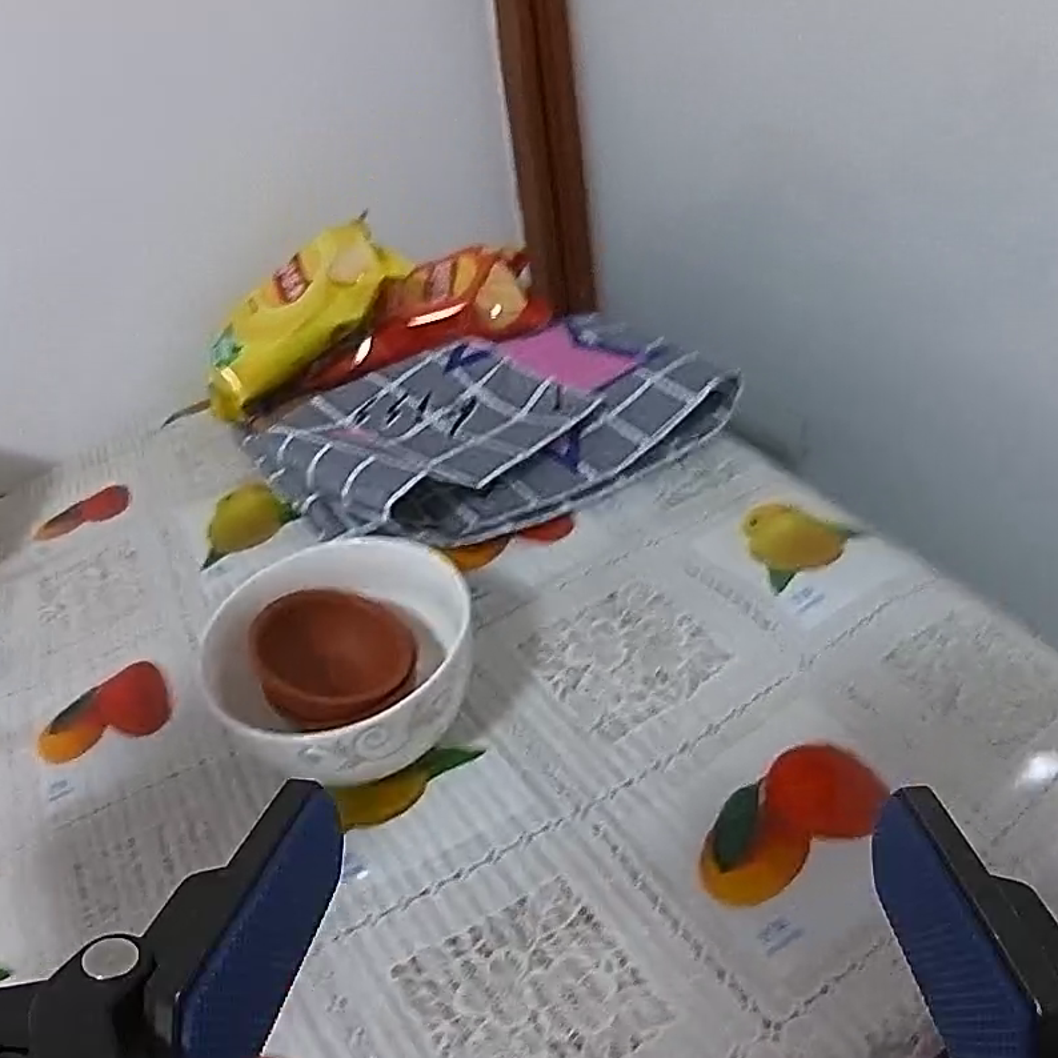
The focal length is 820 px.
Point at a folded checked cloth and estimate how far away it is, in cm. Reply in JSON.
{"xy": [500, 431], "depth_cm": 50.0}
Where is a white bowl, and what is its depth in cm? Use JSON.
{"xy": [361, 752], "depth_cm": 29.8}
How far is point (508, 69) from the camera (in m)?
0.675
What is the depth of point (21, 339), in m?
0.542
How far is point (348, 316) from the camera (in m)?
0.564
